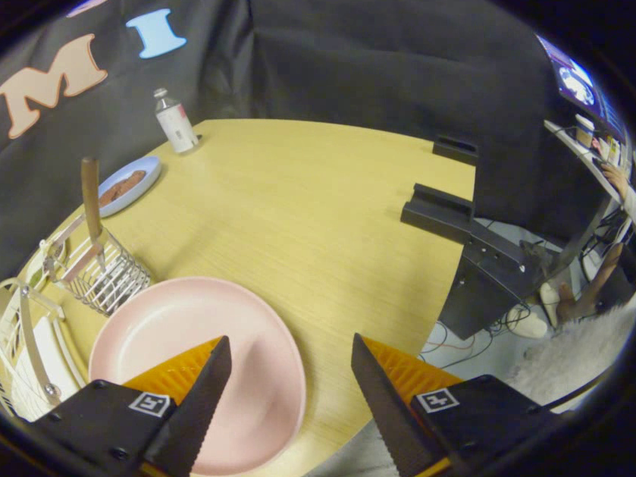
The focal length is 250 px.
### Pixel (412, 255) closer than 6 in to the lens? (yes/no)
no

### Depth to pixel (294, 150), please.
around 16.7 in

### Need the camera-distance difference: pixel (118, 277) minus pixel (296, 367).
around 1.8 in

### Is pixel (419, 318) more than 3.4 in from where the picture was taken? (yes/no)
yes

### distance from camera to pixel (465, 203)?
around 9.2 in

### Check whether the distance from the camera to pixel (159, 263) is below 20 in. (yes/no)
yes

